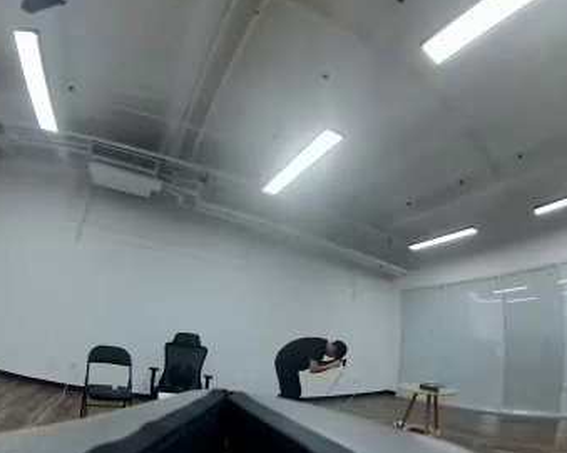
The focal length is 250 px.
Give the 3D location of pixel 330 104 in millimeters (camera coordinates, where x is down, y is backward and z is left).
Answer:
(-1331, -2750, -534)

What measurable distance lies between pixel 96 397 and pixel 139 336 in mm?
1314

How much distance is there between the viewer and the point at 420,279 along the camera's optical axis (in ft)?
16.181

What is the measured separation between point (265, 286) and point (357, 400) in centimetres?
270.8

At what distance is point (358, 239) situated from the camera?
4.963 metres

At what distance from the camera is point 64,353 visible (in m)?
2.037

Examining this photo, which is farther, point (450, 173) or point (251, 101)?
point (450, 173)

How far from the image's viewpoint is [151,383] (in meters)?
1.905

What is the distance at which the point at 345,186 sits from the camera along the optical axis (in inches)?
164.05

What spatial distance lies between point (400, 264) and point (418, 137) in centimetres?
305.4

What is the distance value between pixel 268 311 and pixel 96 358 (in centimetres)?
251.0

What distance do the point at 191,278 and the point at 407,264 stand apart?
4.428 metres

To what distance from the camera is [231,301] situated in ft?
11.252

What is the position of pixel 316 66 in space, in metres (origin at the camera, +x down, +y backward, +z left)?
(-1.538, -2.335, -0.362)

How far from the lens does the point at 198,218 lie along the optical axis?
355.9 centimetres

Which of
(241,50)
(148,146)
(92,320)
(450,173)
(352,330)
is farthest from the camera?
(352,330)

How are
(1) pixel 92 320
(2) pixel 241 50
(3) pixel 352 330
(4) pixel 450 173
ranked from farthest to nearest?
(3) pixel 352 330
(4) pixel 450 173
(1) pixel 92 320
(2) pixel 241 50

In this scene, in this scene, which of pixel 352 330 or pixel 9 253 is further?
pixel 352 330

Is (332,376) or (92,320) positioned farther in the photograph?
(332,376)

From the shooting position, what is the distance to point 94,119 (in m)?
2.430

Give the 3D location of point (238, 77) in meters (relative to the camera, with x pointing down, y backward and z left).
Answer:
(-1.504, -2.400, 0.395)

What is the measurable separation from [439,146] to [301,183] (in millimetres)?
2038

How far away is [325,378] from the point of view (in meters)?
3.864
